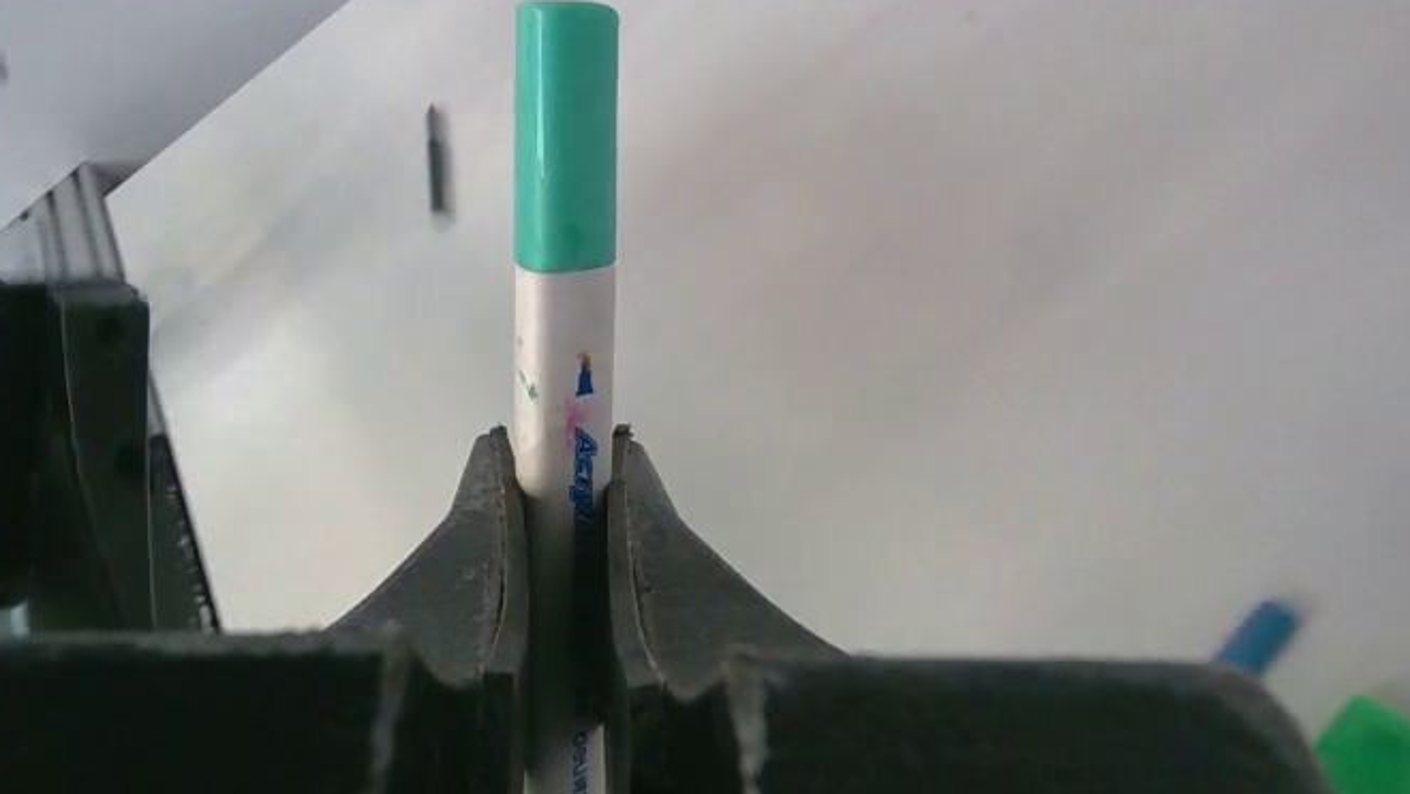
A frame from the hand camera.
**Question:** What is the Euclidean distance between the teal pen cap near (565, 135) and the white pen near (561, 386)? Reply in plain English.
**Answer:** My estimate is 2.9 cm.

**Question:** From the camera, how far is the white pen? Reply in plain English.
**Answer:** Around 11.0 cm.

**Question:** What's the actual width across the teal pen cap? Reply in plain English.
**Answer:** 1.2 cm or so.

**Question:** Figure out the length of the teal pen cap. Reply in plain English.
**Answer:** I'd say 3.1 cm.

